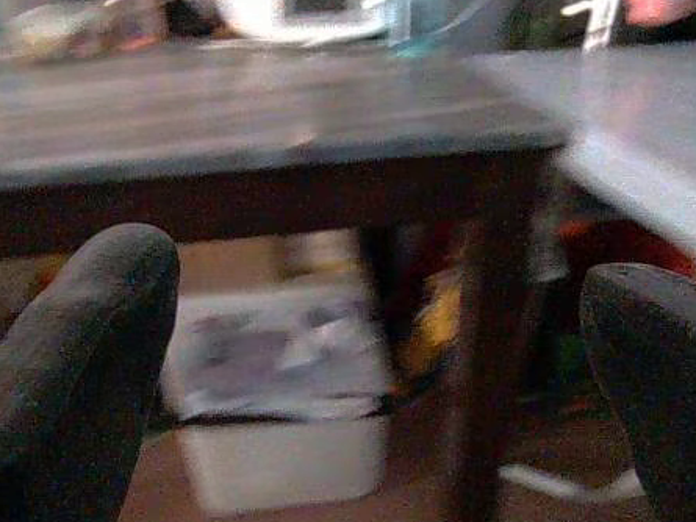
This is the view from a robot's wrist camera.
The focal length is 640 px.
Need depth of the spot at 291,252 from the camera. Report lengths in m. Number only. 1.13
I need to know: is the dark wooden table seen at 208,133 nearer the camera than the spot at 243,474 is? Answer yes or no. yes
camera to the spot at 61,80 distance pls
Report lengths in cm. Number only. 75
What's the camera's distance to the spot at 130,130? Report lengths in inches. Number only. 22
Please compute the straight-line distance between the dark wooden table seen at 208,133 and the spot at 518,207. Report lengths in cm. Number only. 29
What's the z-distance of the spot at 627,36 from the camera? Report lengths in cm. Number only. 86
